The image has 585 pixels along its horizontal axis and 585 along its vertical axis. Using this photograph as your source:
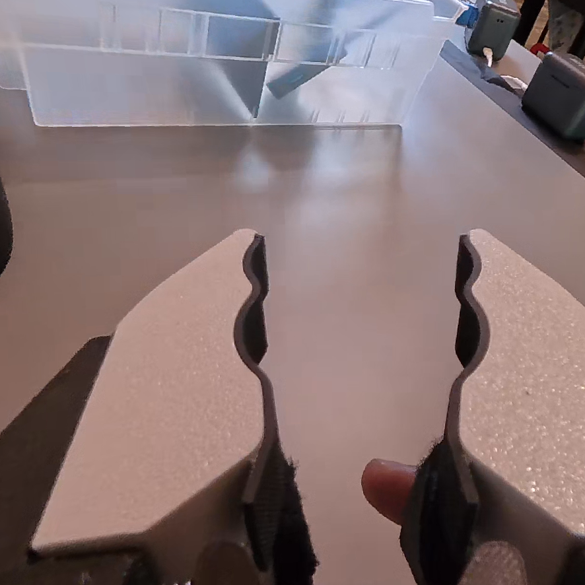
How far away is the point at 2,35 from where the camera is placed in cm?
27.9

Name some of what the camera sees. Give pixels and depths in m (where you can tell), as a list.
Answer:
- grey desk (353,183): 0.354 m
- clear plastic bin (209,74)

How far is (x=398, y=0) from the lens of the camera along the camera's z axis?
1.079 ft

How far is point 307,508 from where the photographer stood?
7.78 inches

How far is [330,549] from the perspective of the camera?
0.188 m

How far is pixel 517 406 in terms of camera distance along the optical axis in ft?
0.249

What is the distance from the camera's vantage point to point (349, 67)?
0.364m

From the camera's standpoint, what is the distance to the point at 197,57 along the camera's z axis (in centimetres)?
32.2

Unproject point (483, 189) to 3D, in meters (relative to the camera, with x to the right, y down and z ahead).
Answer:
(0.149, -0.080, 0.384)

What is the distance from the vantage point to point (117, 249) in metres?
0.271
